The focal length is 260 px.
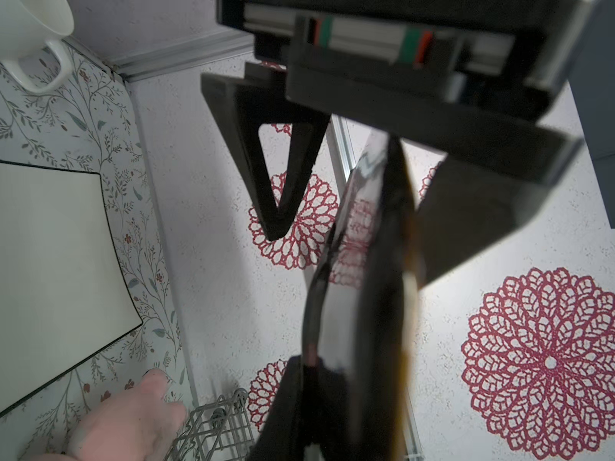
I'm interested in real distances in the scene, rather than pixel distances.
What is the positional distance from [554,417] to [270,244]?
703mm

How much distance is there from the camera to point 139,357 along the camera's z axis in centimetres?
43.1

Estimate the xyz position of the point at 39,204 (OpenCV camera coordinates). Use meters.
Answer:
(-0.293, -0.027, 0.302)

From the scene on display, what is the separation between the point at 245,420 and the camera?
23.08 inches

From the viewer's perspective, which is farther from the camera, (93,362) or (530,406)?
(530,406)

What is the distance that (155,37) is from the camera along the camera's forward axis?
1.780 ft

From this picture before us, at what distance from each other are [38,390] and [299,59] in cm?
38.0

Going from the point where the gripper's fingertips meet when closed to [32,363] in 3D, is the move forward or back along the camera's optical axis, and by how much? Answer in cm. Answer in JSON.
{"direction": "forward", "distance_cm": 17.0}

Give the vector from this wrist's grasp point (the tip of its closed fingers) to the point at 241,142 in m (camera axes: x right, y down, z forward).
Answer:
(-0.032, -0.083, 0.014)

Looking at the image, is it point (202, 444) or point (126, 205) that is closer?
point (126, 205)

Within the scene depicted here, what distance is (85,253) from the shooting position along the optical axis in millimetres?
342

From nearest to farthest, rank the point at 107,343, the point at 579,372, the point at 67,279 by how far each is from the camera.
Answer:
1. the point at 67,279
2. the point at 107,343
3. the point at 579,372

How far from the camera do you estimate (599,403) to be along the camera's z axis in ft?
1.69

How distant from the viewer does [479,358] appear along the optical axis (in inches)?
21.31

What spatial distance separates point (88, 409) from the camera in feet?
1.11

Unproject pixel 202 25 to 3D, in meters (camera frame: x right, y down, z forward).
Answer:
(-0.215, -0.398, 0.539)

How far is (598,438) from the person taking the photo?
516 mm

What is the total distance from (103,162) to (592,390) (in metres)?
1.03

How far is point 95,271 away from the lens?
35.0 centimetres

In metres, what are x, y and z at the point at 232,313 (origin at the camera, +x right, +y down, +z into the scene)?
(-0.165, 0.172, 0.590)

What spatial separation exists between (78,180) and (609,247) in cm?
96.5

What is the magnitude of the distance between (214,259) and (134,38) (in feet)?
1.48

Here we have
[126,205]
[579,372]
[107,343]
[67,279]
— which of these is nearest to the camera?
[67,279]

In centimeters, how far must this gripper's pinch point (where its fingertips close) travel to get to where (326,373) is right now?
2.4

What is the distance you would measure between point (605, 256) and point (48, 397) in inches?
37.39

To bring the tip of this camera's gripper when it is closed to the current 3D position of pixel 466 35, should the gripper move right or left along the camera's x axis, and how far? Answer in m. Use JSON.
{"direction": "right", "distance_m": 0.027}
